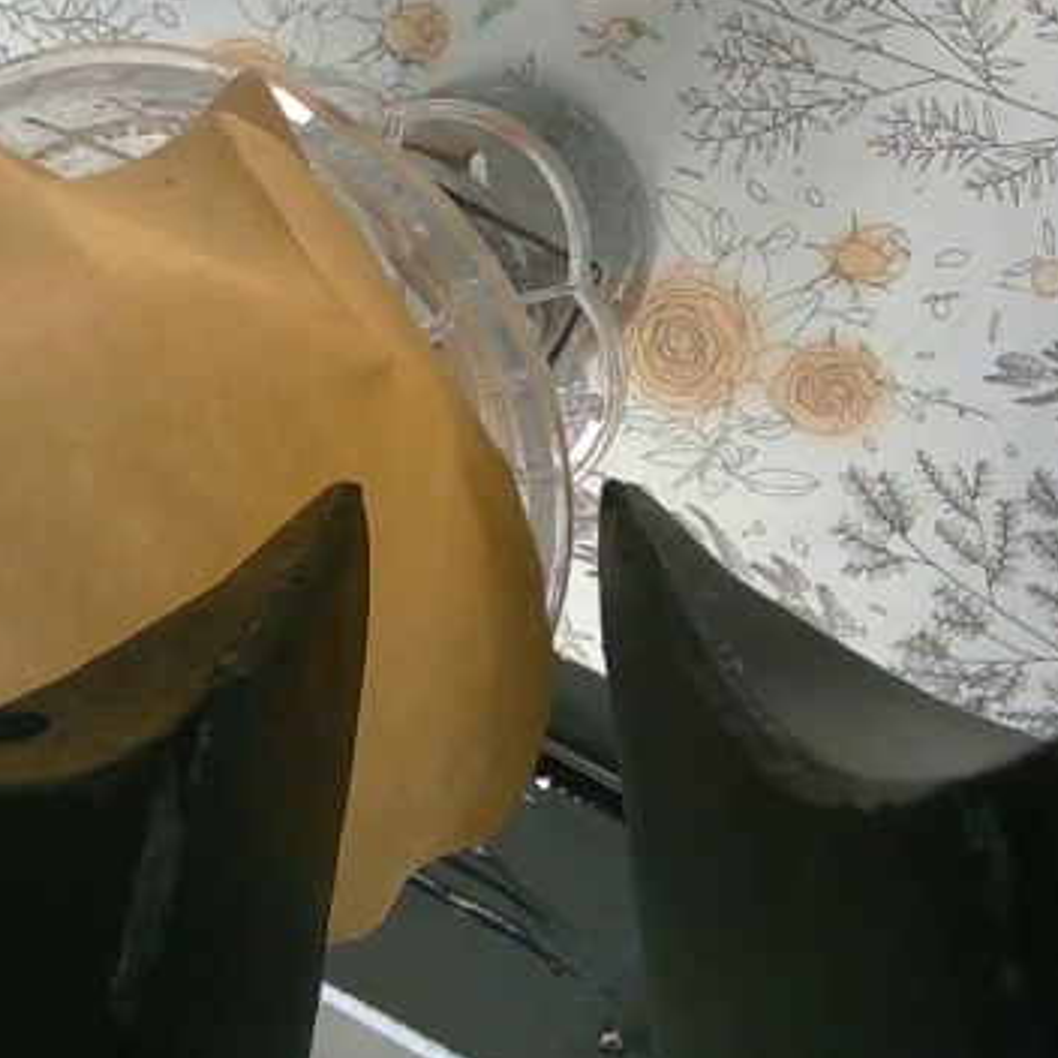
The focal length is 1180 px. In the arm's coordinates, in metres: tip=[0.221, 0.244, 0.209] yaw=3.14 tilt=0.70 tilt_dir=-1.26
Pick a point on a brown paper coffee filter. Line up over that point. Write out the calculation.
Brown paper coffee filter: pixel (148, 353)
Spot straight below the gripper: (659, 294)
Gap right in the picture ≈ -0.044 m
Gap up in the picture ≈ 0.020 m, ignoring height (the point only appears below the landing spot because of the viewpoint)
Picture right, in the arm's axes = (cos(yaw), sin(yaw)) = (cos(3.14), sin(3.14)) = (-1.000, 0.002)
Picture up, in the arm's axes = (-sin(yaw), cos(yaw)) = (-0.002, -1.000)
Move = gap right × picture right + gap up × picture up = -0.044 × (-1.000, 0.002) + 0.020 × (-0.002, -1.000) = (0.044, -0.020) m
Goal = tip + move = (0.221, 0.244) + (0.044, -0.020) = (0.265, 0.224) m
Length of the move = √(0.044² + (-0.020)²) = 0.048 m
Lined up before moving (within 0.02 m)? 0.048 ≥ 0.02, so no
